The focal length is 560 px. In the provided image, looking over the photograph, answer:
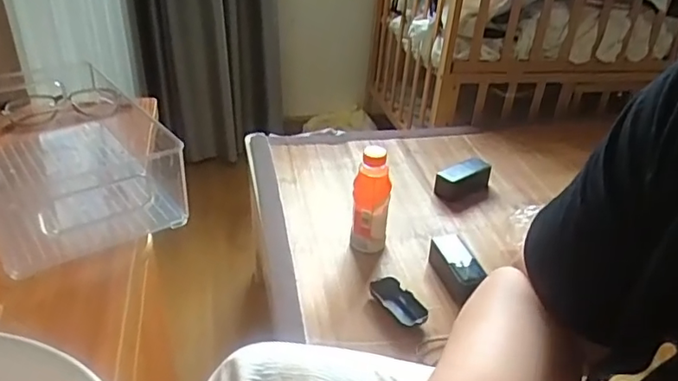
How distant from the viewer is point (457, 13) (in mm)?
1474

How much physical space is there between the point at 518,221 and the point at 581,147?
1.363ft

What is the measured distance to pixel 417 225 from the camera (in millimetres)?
1122

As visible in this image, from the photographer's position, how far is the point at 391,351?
0.855 meters

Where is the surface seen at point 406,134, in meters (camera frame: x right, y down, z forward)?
(0.168, -0.140, 1.415)

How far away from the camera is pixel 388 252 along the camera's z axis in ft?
3.413

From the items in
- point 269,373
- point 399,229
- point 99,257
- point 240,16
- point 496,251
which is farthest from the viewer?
point 240,16

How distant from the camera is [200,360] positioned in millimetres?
1415

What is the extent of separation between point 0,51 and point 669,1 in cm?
150.3

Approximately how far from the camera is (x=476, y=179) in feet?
3.959

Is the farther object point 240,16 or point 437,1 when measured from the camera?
point 240,16

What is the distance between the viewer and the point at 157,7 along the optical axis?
1774mm

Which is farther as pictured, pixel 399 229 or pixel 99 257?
pixel 399 229

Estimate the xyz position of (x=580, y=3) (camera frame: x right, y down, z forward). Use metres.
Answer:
(0.618, -0.476, 1.439)

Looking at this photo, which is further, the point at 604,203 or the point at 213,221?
the point at 213,221

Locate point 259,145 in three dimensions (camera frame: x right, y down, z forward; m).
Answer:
(-0.194, -0.108, 1.363)

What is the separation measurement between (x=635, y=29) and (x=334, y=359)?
53.50 inches

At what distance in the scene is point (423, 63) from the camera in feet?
5.729

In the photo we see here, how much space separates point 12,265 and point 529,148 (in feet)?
3.741

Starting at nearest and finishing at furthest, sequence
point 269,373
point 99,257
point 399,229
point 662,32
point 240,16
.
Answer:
point 99,257 → point 269,373 → point 399,229 → point 662,32 → point 240,16

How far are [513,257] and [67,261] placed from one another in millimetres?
782

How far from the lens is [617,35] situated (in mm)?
1499

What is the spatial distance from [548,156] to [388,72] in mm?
941
